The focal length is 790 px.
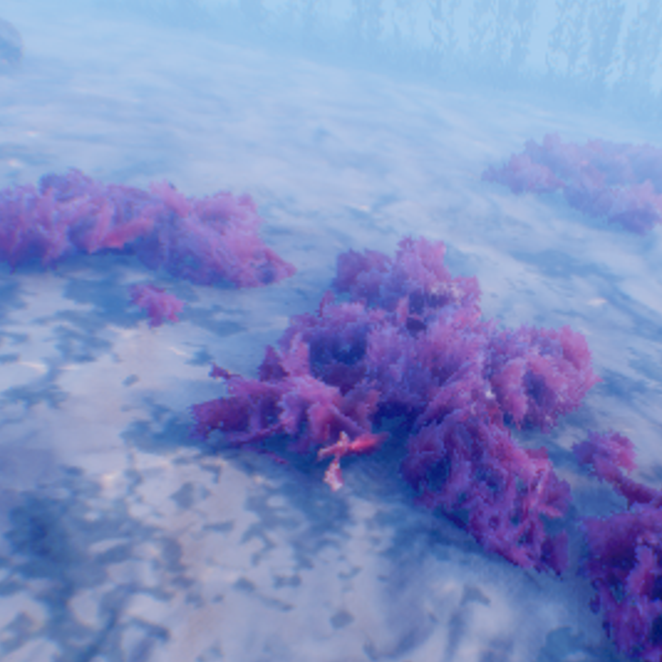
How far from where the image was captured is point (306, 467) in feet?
17.3

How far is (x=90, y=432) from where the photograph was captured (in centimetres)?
546

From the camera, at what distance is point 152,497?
4.87 metres

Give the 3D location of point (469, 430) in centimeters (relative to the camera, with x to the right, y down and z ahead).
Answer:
(98, 70, 537)

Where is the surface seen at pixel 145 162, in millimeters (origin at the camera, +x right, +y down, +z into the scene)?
(-2460, -2323, 12114)

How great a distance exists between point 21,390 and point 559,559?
149 inches

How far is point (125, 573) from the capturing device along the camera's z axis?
167 inches

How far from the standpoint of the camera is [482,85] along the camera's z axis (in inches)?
1186

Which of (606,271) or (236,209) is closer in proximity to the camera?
(236,209)

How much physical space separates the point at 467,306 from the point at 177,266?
320 centimetres

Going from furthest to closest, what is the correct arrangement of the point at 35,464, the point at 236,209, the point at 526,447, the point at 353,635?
1. the point at 236,209
2. the point at 526,447
3. the point at 35,464
4. the point at 353,635

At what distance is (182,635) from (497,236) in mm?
8202

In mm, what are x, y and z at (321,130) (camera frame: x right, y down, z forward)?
(-34, -3957, 16488)

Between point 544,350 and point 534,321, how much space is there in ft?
6.08

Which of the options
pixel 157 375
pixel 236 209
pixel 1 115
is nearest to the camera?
pixel 157 375

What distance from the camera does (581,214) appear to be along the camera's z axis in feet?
42.4

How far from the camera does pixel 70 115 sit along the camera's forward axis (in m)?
14.3

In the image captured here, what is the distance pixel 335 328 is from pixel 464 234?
4783mm

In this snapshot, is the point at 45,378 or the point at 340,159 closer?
the point at 45,378

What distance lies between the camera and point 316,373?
5.91 m

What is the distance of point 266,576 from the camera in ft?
14.0

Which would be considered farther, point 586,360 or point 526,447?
point 586,360

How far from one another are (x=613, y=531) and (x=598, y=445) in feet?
4.18
